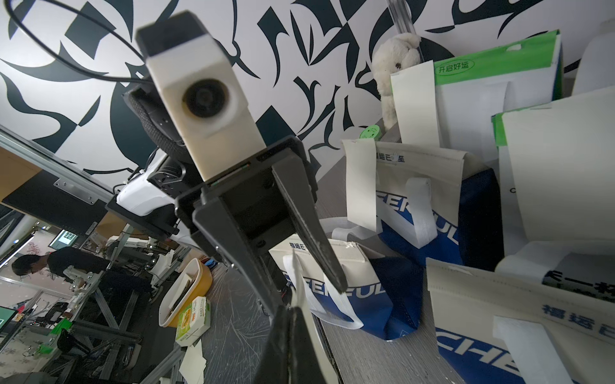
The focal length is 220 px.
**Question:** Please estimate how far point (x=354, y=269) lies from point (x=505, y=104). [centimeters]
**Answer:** about 28.2 centimeters

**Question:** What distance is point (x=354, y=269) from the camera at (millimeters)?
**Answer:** about 280 millimeters

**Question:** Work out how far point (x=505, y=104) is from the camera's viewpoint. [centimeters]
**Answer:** about 28.0 centimeters

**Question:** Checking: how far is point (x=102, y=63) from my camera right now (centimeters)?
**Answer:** about 54.3 centimeters

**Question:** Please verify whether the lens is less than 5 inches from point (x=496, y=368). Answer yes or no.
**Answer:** no

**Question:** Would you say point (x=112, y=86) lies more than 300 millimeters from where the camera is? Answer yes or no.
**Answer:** yes

